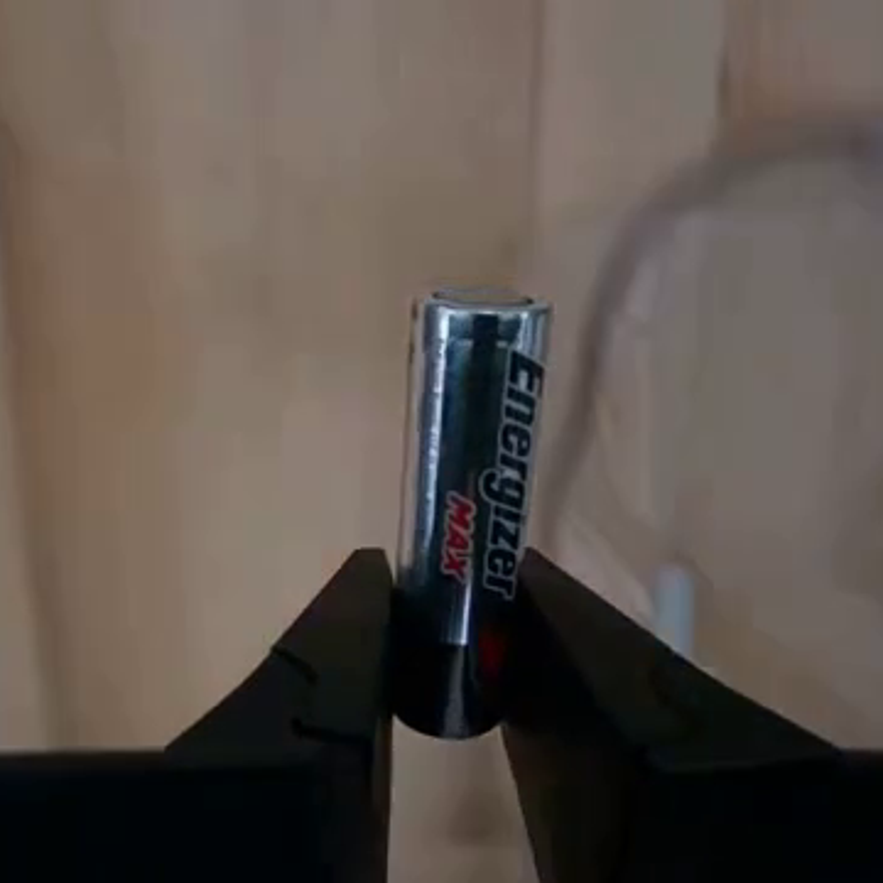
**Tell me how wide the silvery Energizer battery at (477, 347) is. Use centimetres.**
1.3

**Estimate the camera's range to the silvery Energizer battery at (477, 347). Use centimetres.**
7.8

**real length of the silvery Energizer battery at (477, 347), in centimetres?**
3.8

